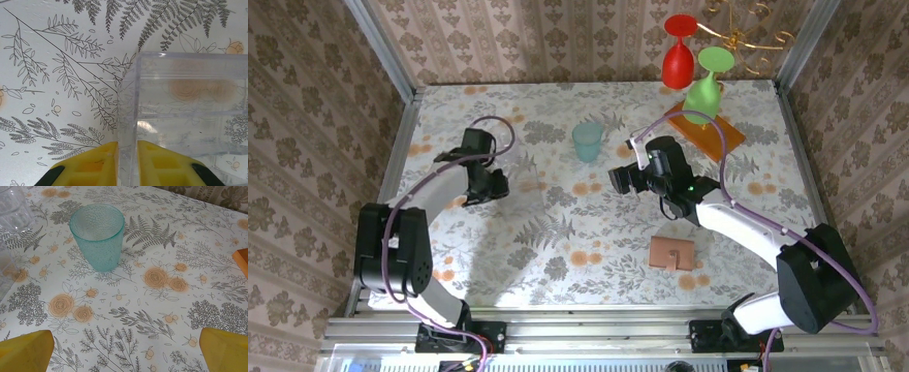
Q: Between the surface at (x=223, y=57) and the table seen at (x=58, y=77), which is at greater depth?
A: It's the surface at (x=223, y=57).
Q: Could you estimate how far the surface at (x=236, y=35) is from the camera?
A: The camera is 145 millimeters from the surface at (x=236, y=35).
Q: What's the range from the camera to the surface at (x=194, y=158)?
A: The camera is 160 millimeters from the surface at (x=194, y=158).
